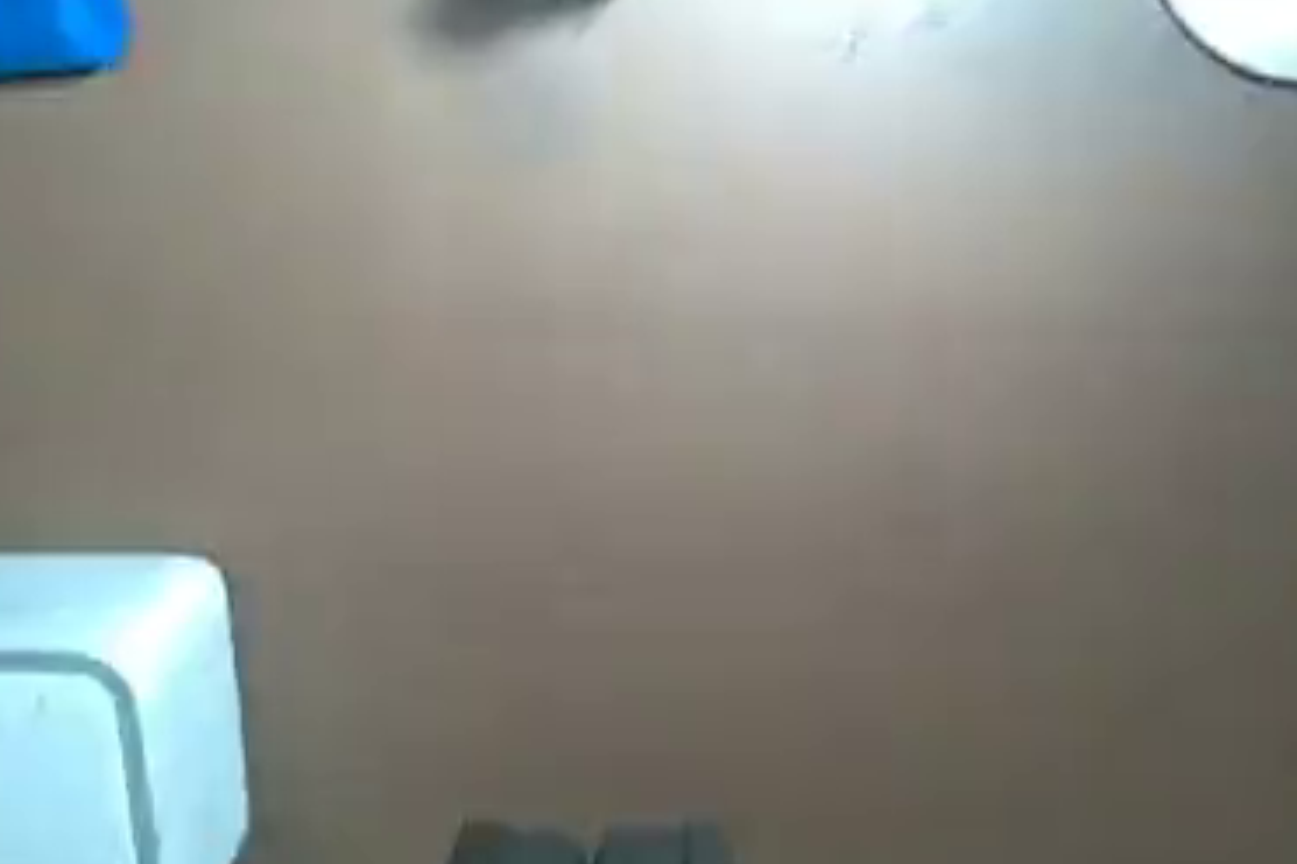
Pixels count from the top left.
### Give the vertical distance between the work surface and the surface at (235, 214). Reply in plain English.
Its height is 0 mm.

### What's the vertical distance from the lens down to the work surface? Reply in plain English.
The camera is at 540 mm.

